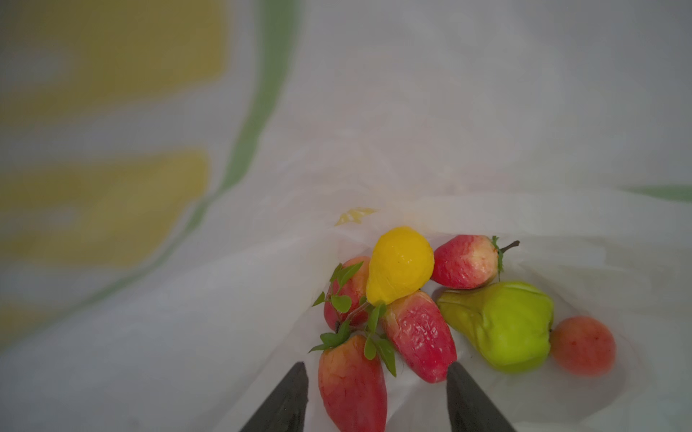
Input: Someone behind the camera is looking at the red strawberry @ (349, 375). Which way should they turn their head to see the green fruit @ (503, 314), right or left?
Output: right
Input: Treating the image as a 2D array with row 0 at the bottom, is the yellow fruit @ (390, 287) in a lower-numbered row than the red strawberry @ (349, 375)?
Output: no
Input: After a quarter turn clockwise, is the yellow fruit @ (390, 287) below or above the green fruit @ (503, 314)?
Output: above
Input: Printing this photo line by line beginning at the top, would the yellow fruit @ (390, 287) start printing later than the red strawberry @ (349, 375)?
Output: no
